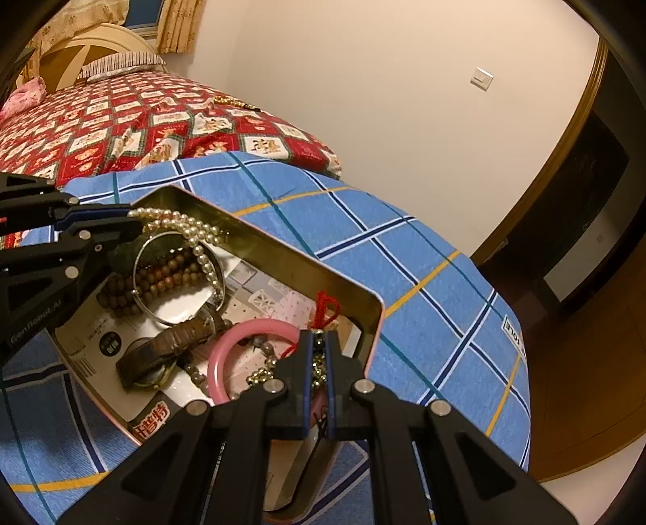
Which is the far one, the spot at pixel [491, 324] or the brown leather strap at [170, 347]?
[1] the brown leather strap at [170, 347]
[2] the spot at pixel [491, 324]
2
Checking: how far is the brown leather strap at [170, 347] from the spot at pixel [349, 477]?
[1] 21.6 centimeters
[2] 35.1 centimeters
[3] 13.4 centimeters
3
Which object has the greater depth, the spot at pixel [349, 477] or the spot at pixel [234, 189]?
[1] the spot at pixel [234, 189]
[2] the spot at pixel [349, 477]
1
Compare the depth of the spot at pixel [275, 156] and the spot at pixel [507, 246]. Which is farther?
[1] the spot at pixel [507, 246]
[2] the spot at pixel [275, 156]
1
Estimate depth: the spot at pixel [177, 390].
[1] 12.1 centimeters
[2] 19.0 centimeters
[3] 7.7 centimeters
1
What's the camera depth reading for the spot at pixel [153, 343]?
[1] 21.1 centimeters
[2] 11.3 centimeters
2
